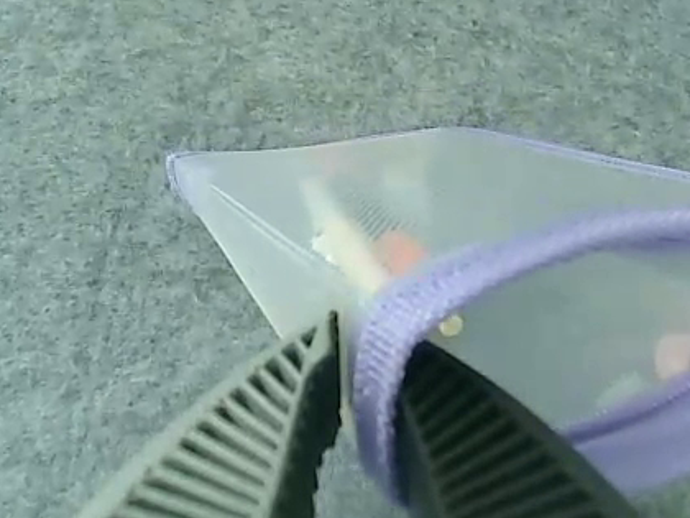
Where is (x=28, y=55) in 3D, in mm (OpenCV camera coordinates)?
(-135, -87, 326)

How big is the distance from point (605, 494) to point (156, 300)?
0.228 metres

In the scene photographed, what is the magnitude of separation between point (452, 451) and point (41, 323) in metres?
0.223

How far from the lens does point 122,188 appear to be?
1.005ft

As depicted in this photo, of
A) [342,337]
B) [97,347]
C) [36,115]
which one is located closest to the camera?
[342,337]

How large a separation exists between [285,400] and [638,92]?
0.955 feet

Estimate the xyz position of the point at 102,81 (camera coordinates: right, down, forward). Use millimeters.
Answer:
(-103, -76, 323)

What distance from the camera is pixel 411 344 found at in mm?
116

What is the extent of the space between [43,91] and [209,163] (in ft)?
0.259

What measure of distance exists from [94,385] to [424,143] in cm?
15.8

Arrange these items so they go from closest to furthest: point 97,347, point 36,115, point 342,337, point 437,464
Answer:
point 437,464, point 342,337, point 97,347, point 36,115

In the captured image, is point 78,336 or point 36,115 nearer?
point 78,336

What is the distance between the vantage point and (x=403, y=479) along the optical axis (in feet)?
0.381

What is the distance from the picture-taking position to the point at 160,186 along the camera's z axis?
0.308 m

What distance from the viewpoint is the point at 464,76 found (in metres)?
0.338

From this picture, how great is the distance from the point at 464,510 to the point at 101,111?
0.271 metres

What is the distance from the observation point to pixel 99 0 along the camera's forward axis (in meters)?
0.338

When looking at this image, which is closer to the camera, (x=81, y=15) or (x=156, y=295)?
(x=156, y=295)

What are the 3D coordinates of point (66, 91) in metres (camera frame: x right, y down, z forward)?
(-0.117, -0.071, 0.321)

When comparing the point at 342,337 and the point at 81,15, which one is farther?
the point at 81,15

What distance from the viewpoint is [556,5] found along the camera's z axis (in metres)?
0.357

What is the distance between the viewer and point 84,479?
0.881 ft

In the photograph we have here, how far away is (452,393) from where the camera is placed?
113 mm
